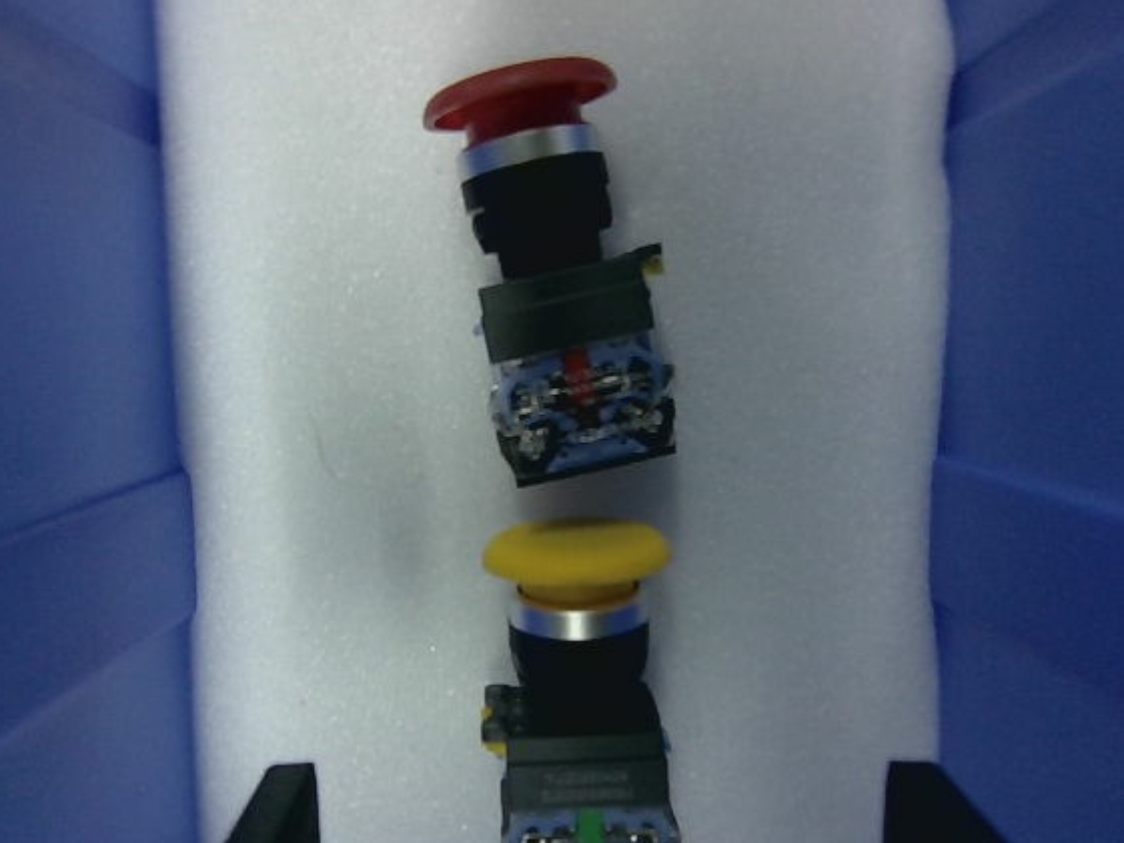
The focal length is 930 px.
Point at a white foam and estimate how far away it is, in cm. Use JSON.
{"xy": [770, 125], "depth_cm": 20.2}
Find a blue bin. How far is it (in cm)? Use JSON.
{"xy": [41, 493], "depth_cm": 15.8}
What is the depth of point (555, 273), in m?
0.18
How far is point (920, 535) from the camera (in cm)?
21.1
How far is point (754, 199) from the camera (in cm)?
20.4
